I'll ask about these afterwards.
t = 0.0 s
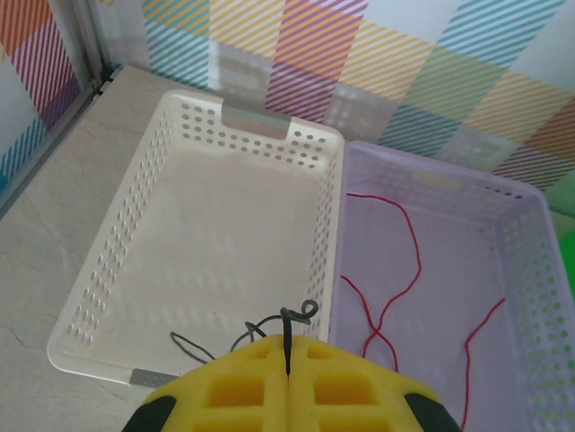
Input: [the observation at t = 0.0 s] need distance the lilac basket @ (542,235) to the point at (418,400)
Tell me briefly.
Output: Around 45.1 centimeters.
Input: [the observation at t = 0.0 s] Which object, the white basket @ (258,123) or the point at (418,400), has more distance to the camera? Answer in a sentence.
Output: The white basket @ (258,123) lies farther out.
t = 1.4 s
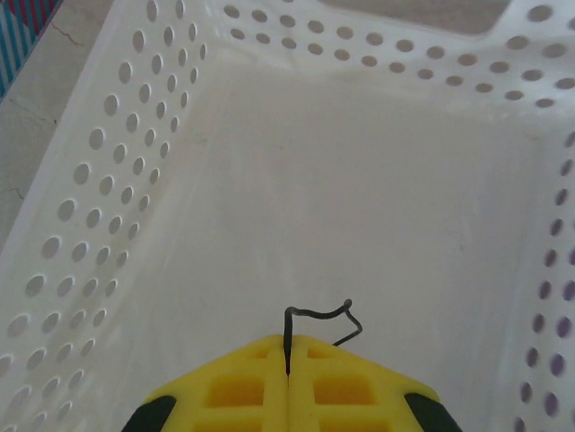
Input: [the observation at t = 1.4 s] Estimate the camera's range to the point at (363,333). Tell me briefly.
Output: Maybe 18.2 centimeters.
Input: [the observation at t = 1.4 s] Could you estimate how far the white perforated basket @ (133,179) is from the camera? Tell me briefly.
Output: Depth: 17.1 centimeters.
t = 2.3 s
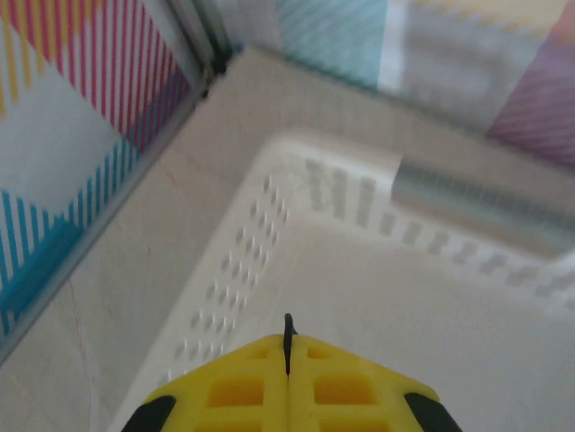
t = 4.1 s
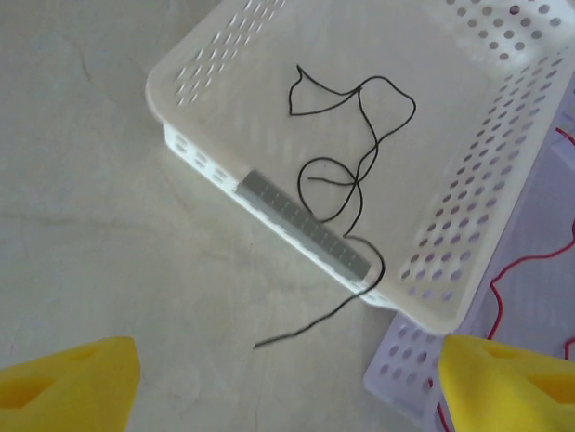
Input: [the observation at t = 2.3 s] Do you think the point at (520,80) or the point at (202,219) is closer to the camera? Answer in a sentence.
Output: The nearer one is the point at (520,80).
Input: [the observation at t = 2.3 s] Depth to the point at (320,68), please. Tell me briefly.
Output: Maybe 30.3 centimeters.
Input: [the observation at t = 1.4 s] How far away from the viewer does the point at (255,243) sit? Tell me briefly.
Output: About 19.5 centimeters.
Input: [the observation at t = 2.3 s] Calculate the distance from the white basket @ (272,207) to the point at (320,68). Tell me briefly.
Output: approx 15.9 centimeters
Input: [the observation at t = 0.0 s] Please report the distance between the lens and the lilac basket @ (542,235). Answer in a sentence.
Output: It's 42.0 centimeters away.
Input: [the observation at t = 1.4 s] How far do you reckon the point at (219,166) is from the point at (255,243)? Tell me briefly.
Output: Around 4.9 centimeters.
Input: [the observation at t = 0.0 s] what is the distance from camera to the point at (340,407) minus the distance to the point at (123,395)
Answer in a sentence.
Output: That's about -26.5 centimeters.
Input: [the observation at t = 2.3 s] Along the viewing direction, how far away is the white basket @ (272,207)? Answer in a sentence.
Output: Its depth is about 20.2 centimeters.
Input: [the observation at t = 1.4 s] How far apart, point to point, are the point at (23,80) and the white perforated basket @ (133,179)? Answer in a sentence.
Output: They're about 13.6 centimeters apart.
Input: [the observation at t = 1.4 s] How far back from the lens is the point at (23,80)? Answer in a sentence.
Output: It's 23.3 centimeters away.
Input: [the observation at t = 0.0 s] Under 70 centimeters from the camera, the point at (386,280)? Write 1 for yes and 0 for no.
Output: 1
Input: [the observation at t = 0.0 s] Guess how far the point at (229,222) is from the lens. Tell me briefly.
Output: Somewhere near 42.7 centimeters.
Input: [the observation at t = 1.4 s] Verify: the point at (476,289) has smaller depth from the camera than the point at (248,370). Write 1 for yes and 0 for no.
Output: 0
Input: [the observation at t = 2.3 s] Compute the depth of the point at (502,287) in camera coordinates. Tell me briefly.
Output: Roughly 20.5 centimeters.
